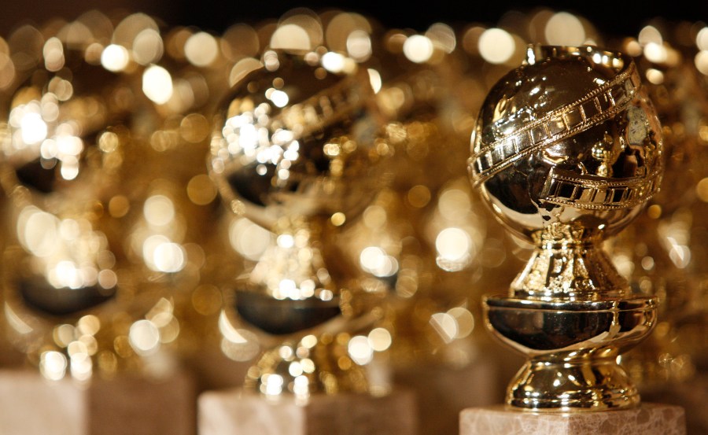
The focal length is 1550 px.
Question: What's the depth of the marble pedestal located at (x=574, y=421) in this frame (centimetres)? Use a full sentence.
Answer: The depth of the marble pedestal located at (x=574, y=421) is 68.7 cm.

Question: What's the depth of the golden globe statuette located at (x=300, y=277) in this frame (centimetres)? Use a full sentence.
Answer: The depth of the golden globe statuette located at (x=300, y=277) is 83.4 cm.

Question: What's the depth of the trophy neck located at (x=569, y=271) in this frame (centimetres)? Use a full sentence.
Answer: The depth of the trophy neck located at (x=569, y=271) is 71.4 cm.

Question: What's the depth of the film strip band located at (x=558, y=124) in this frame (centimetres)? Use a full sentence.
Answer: The depth of the film strip band located at (x=558, y=124) is 68.3 cm.

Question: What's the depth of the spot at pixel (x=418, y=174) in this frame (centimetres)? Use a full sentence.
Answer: The depth of the spot at pixel (x=418, y=174) is 110.4 cm.

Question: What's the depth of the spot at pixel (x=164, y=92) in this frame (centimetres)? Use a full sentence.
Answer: The depth of the spot at pixel (x=164, y=92) is 103.5 cm.

